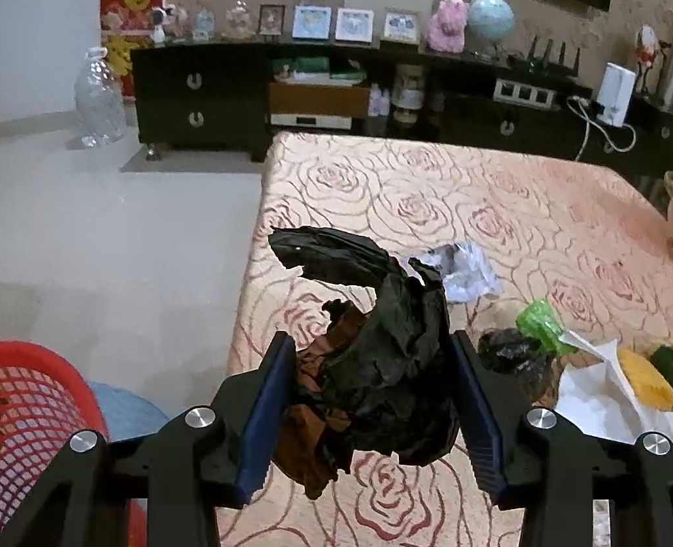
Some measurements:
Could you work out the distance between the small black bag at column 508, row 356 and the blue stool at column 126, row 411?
Around 14.2 in.
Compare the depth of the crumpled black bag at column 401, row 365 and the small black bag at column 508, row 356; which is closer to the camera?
The crumpled black bag.
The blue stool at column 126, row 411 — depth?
Around 14.2 in.
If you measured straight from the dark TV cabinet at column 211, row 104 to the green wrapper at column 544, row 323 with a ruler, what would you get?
Around 51.4 in.
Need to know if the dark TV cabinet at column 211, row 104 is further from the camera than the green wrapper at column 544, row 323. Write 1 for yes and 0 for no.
1
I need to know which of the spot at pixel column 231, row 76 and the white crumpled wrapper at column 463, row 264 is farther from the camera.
The spot at pixel column 231, row 76.
